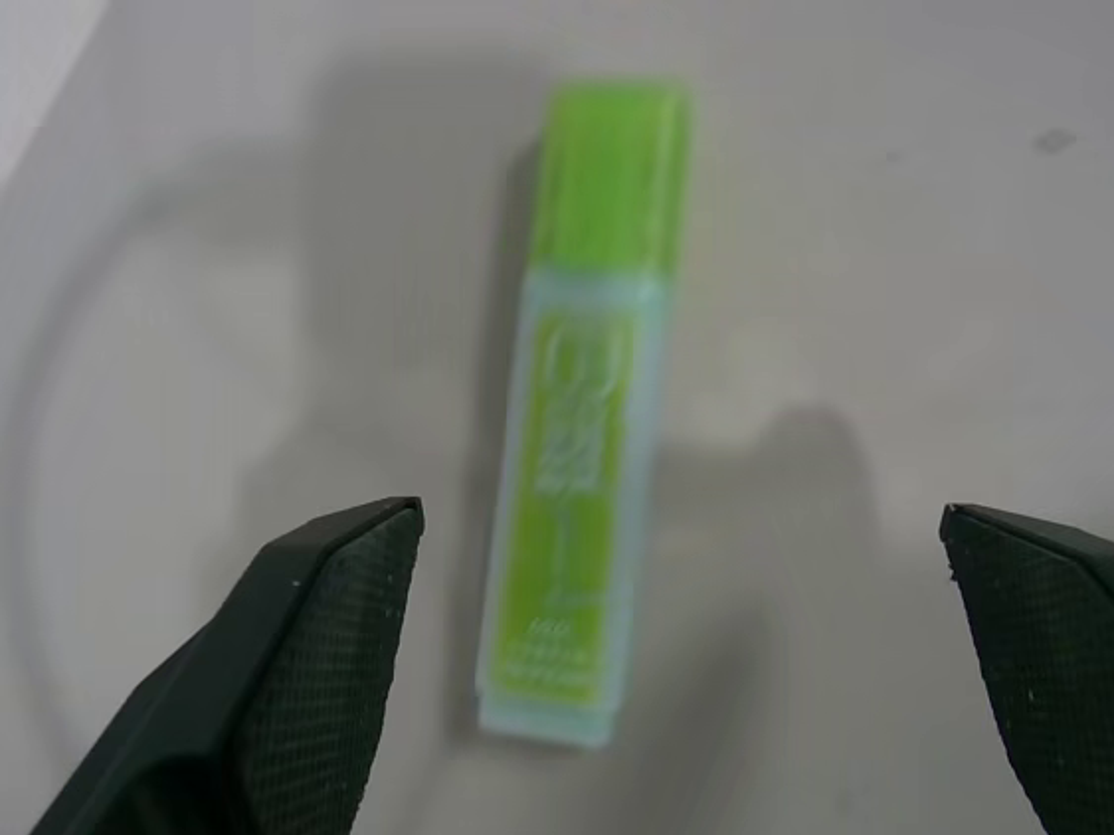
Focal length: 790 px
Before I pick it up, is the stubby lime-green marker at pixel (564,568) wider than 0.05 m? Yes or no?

no

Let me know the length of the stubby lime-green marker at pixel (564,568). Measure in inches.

around 4.3 in

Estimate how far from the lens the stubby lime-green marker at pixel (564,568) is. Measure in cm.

around 12.8 cm

